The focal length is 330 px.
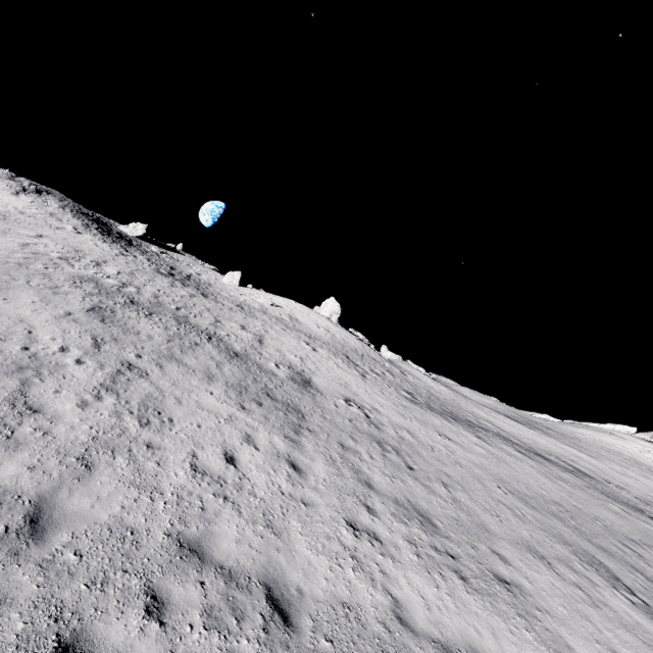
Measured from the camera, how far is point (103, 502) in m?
6.05

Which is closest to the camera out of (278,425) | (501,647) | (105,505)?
(105,505)

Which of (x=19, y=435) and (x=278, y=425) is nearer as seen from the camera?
(x=19, y=435)

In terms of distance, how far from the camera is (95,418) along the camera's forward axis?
821cm

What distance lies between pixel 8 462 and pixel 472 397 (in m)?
54.3

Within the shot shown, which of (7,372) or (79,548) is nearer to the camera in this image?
(79,548)

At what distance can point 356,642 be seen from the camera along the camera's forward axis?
5.39 metres

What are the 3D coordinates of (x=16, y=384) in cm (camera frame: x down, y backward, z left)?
(146, -825, 782)

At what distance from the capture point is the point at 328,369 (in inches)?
904

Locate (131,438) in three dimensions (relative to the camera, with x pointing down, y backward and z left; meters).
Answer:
(2.76, -8.06, 4.82)

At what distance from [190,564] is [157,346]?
1078cm

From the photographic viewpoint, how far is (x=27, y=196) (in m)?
34.2

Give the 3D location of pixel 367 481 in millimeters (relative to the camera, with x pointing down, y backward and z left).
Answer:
(5001, -10562, -1337)

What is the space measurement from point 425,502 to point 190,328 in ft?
49.3

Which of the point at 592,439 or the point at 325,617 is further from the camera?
the point at 592,439

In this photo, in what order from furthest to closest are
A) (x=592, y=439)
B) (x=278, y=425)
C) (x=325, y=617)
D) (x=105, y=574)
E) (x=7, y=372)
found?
1. (x=592, y=439)
2. (x=278, y=425)
3. (x=7, y=372)
4. (x=325, y=617)
5. (x=105, y=574)

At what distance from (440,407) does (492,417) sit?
11229 millimetres

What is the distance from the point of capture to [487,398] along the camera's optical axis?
54969 millimetres

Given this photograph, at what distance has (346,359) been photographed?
96.6 ft

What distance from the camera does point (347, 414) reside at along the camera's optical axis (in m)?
15.7

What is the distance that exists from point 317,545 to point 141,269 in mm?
29192

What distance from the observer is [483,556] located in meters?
9.09

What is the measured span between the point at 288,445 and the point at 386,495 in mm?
3447
